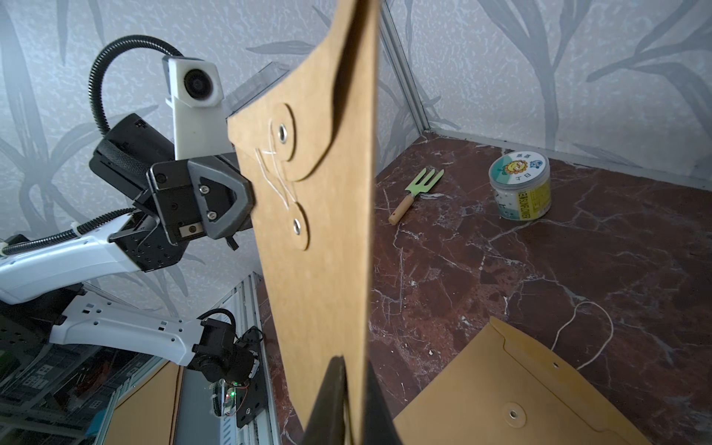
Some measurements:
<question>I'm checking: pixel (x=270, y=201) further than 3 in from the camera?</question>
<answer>Yes.</answer>
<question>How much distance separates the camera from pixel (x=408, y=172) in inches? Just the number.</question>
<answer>28.2</answer>
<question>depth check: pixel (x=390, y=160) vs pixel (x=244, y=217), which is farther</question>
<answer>pixel (x=390, y=160)</answer>
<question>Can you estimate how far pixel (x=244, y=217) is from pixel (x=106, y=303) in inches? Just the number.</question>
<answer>15.5</answer>
